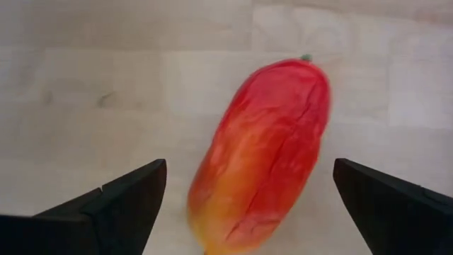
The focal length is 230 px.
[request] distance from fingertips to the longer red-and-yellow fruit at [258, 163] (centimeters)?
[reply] 0.6 centimeters
